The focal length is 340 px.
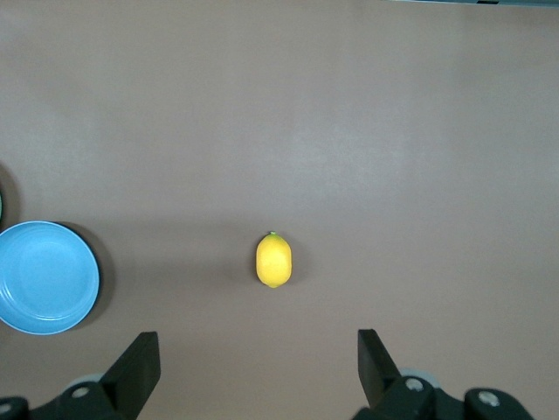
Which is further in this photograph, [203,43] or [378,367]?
[203,43]

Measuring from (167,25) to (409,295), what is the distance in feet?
2.078

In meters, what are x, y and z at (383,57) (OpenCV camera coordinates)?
(0.174, -0.265, 0.578)

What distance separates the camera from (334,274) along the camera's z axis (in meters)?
0.606

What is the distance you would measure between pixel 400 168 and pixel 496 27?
0.950 ft

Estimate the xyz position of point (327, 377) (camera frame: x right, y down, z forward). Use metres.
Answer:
(0.085, 0.306, 0.621)

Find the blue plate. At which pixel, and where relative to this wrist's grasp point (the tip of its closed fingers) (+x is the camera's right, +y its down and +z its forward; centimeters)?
(44,276), offset (-41.2, 5.5, 43.2)

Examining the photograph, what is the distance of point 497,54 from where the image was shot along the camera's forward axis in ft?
1.899

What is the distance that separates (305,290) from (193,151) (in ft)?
1.034

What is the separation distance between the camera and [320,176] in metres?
0.592

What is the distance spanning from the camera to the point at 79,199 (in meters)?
0.592

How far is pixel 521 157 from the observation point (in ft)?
1.943

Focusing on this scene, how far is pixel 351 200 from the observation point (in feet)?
1.955

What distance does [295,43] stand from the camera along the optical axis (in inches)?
22.63

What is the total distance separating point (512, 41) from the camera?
0.577 m

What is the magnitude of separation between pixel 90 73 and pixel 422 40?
0.573m

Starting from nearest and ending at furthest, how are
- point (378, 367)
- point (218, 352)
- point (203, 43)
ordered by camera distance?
point (378, 367), point (203, 43), point (218, 352)

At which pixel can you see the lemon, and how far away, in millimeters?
(273, 261), 548 millimeters

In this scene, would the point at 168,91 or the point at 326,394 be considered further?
the point at 326,394
